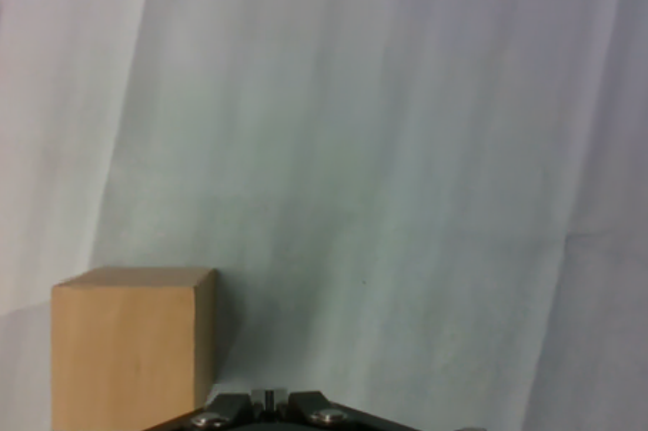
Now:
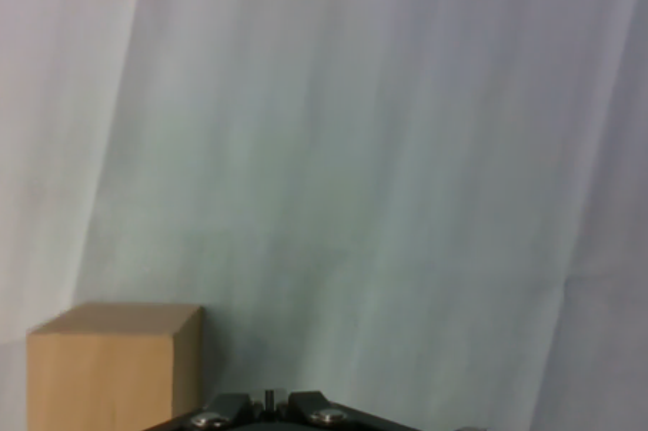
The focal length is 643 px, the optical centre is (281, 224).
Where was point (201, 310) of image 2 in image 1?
[215, 273]
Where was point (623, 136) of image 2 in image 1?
[616, 100]
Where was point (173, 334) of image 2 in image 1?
[193, 286]
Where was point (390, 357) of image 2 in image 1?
[398, 316]
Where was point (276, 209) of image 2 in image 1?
[287, 173]
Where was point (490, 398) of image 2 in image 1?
[495, 355]
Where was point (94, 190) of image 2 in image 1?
[110, 156]
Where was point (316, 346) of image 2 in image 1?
[326, 306]
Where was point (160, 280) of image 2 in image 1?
[174, 244]
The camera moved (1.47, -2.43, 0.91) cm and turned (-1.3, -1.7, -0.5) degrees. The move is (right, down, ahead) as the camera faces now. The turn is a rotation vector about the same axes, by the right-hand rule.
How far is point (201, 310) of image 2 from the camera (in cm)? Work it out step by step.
Match in image 1: (215, 273)
Lens distortion: small
Without the rotation = (215, 273) rotated by (1.3, 1.7, 0.5) degrees = (234, 258)
Parallax in y = 258 - 310 = -52 px
Pixels from centre = 258 - 224 = 34 px
Depth = (focal length * move down - pixels from centre * move ahead) / parallax = (643 * (-2.43) - 34 * 0.91) / (-52) = (-1562.49 - 30.94) / (-52) = -1593.43 / (-52) = 30.6 cm
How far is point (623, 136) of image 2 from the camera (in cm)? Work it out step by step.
Match in image 1: (616, 100)
Lens distortion: small
Without the rotation = (616, 100) rotated by (1.3, 1.7, 0.5) degrees = (643, 86)
Parallax in y = 86 - 136 = -50 px
Pixels from centre = 86 - 224 = -138 px
Depth = (focal length * move down - pixels from centre * move ahead) / parallax = (643 * (-2.43) - (-138) * 0.91) / (-50) = (-1562.49 - (-125.58)) / (-50) = -1436.91 / (-50) = 28.7 cm
